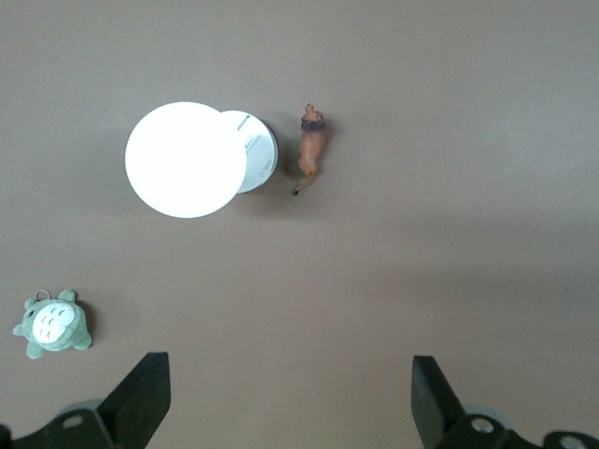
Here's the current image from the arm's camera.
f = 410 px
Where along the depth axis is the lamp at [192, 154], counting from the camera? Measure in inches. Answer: 15.9
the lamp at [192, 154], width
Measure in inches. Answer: 4.3
